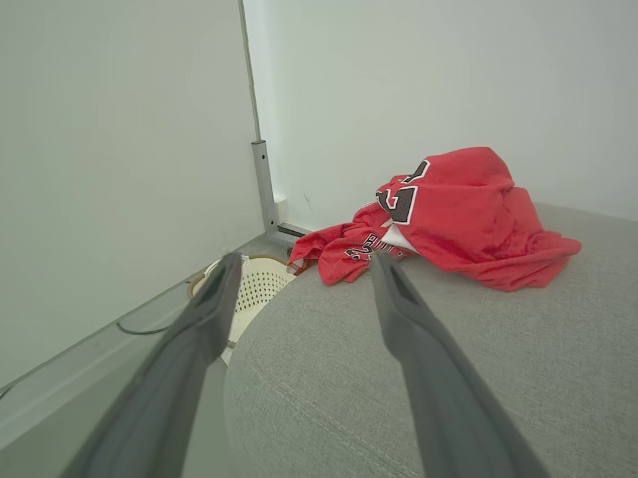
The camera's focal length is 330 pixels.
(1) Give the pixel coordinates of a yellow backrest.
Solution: I can't find the yellow backrest in this picture.
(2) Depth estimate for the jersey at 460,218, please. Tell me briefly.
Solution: It's roughly 0.337 m from the lens.
